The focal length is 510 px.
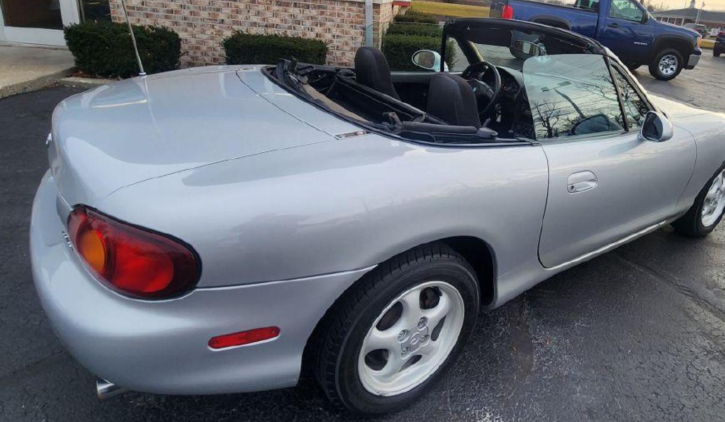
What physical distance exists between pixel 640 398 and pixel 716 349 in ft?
2.34

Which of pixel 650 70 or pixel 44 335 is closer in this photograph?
pixel 44 335

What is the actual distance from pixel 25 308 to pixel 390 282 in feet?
6.41

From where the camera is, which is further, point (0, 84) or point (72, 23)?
point (72, 23)

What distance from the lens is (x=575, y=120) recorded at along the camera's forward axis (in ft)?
8.32

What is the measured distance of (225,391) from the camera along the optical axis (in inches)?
64.7

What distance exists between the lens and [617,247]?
295 centimetres

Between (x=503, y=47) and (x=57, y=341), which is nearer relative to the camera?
(x=57, y=341)

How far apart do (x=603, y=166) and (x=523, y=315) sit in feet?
2.98

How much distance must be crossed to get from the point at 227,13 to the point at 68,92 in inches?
115

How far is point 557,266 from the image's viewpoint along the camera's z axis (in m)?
2.48

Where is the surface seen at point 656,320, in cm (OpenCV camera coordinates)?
(165, 61, 276)

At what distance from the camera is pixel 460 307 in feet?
6.96

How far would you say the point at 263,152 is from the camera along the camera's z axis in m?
1.75

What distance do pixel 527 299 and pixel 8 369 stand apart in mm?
2555

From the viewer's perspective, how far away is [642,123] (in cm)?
282

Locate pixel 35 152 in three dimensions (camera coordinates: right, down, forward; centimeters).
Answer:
(-287, -51, 461)

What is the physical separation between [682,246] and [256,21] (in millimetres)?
7362

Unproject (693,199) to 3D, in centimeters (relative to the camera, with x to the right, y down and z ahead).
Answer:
(224, -8, 332)

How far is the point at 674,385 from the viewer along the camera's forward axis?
2273 mm

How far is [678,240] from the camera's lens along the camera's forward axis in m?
3.73

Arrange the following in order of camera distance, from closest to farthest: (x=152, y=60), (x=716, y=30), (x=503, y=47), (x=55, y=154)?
1. (x=55, y=154)
2. (x=503, y=47)
3. (x=152, y=60)
4. (x=716, y=30)

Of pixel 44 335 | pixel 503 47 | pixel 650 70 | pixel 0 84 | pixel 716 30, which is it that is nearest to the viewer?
pixel 44 335
